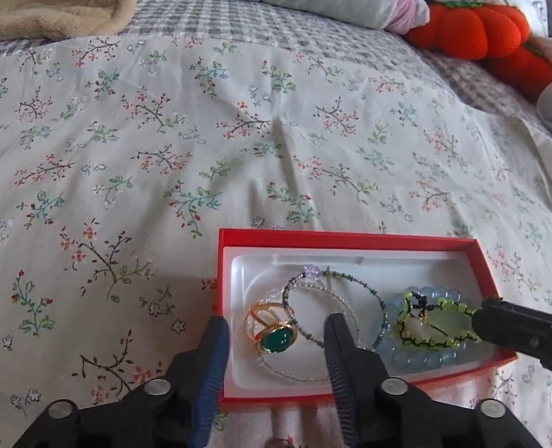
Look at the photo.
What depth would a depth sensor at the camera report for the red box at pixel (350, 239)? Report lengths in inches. 7.6 inches
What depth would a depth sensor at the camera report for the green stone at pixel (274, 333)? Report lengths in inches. 6.0 inches
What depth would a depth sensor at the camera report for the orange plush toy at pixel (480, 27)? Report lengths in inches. 21.5 inches
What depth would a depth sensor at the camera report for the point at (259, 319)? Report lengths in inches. 6.1 inches
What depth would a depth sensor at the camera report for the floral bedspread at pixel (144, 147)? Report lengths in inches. 11.9 inches
